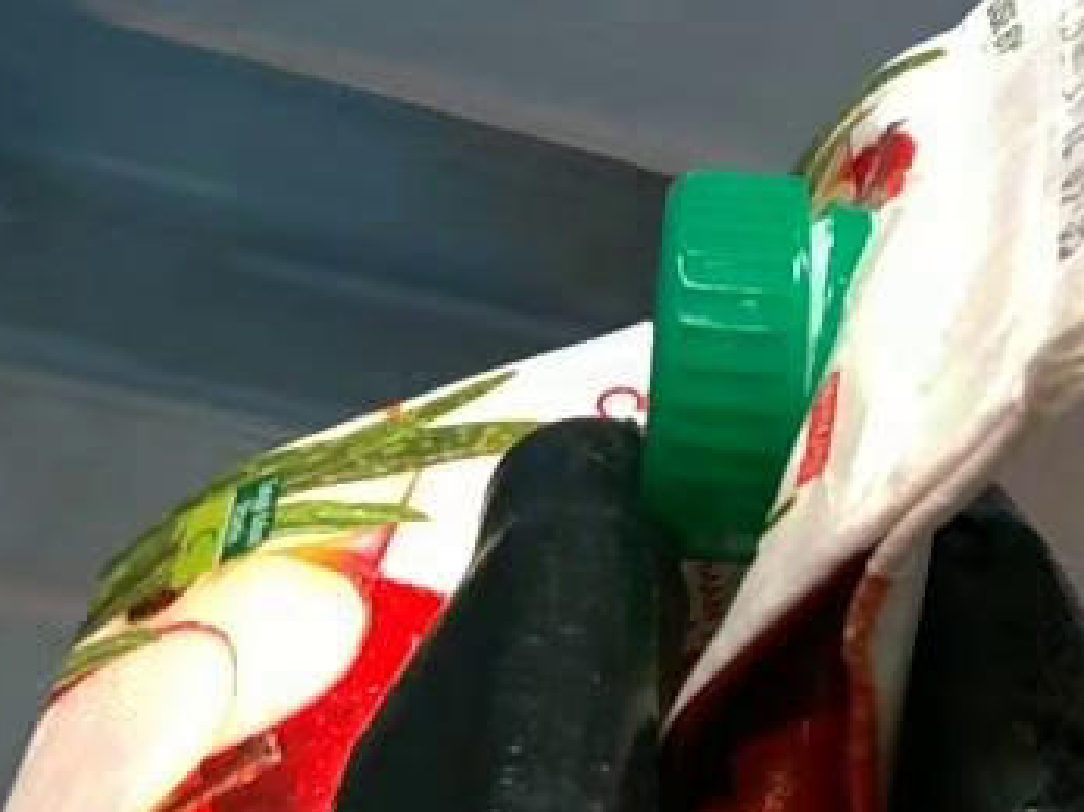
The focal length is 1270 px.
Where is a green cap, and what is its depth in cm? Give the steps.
Pixel: (751, 276)
Opposite edges: (725, 558), (772, 176)
Size in pixels = sqrt((772 - 725)**2 + (558 - 176)**2) = 385 px
True size ~ 2.6 cm
Depth = focal length * true size / size in pixels = 1270 * 2.6 / 385 = 8.6 cm
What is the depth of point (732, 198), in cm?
8.5
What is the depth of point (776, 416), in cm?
7.8
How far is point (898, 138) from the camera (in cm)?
8.7
